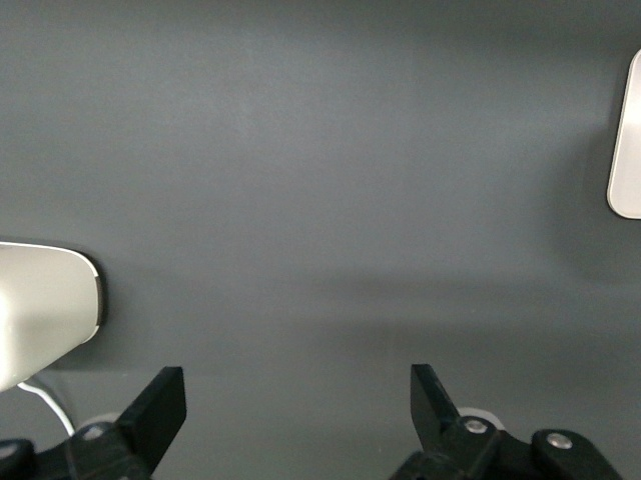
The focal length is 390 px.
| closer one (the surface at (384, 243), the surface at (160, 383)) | the surface at (160, 383) |
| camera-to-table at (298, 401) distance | 56.2 centimetres |
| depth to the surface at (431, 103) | 48.8 centimetres |
